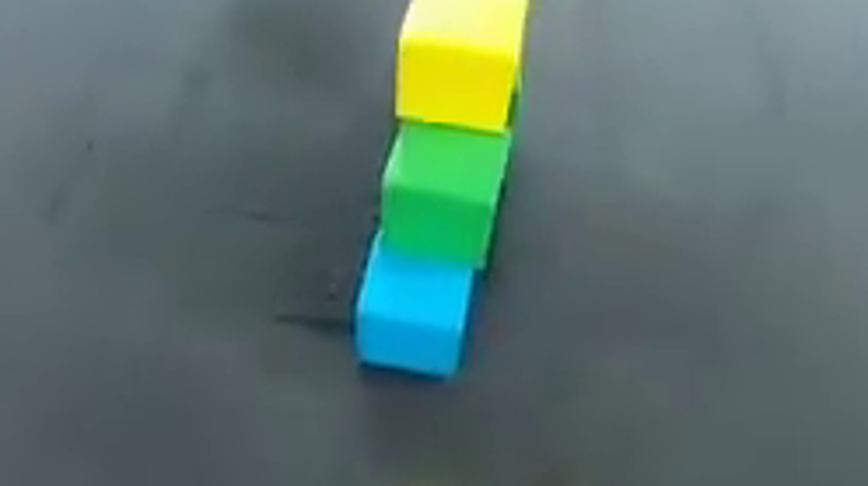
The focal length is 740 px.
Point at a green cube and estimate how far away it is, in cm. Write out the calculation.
Location: (446, 169)
Endpoints: (430, 256), (453, 128)
Size in the image = √((453 − 430)² + (256 − 128)²) = 130 px
Real size ≈ 3.6 cm
Distance = focal length × real size ÷ size in the image = 740 × 3.6 ÷ 130 = 20.5 cm
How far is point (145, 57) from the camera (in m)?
0.283
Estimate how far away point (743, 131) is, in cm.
31.3
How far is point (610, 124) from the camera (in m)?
0.300
